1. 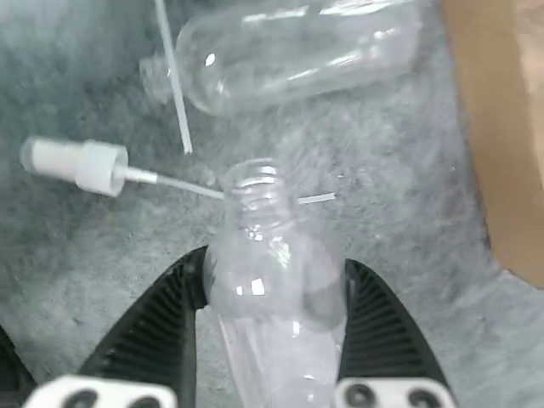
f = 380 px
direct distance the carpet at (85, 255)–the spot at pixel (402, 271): 0.175 m
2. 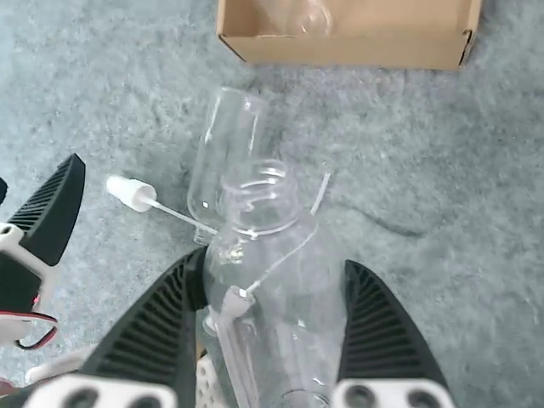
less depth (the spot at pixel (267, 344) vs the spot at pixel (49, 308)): The spot at pixel (267, 344)
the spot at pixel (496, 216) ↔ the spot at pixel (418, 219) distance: 0.046 m
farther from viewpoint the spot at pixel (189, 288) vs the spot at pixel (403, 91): The spot at pixel (403, 91)
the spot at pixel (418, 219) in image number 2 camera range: 0.257 m
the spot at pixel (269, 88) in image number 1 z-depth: 0.191 m
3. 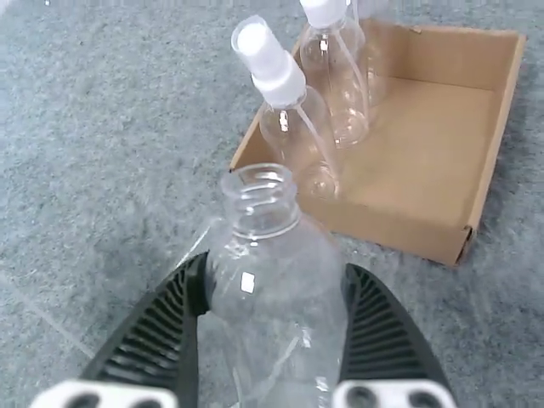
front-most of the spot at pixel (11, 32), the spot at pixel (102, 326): The spot at pixel (102, 326)
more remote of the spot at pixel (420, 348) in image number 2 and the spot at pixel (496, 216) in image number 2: The spot at pixel (496, 216) in image number 2
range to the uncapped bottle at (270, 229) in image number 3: 0.118 m
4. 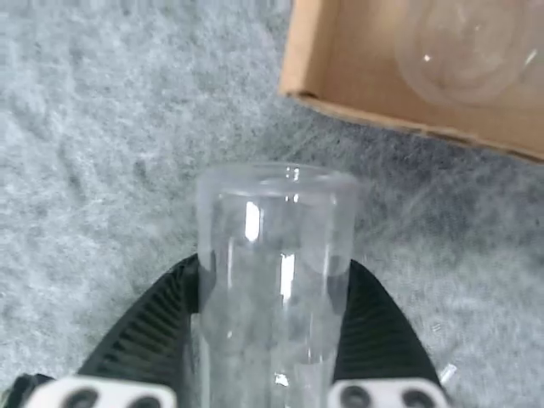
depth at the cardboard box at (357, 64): 0.122 m
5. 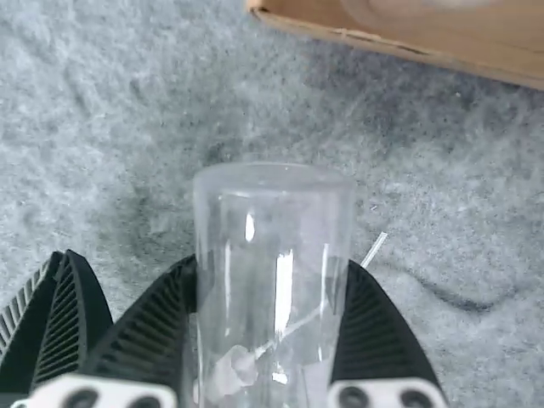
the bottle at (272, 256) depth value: 0.125 m
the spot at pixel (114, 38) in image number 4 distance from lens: 0.136 m
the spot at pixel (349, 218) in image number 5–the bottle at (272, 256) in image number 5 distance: 0.073 m
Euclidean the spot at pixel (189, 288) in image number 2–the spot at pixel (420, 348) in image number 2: 0.066 m
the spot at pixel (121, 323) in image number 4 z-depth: 0.096 m
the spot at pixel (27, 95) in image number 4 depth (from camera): 0.146 m
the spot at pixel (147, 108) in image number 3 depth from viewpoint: 0.394 m
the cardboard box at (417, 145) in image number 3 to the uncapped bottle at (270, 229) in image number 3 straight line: 0.215 m
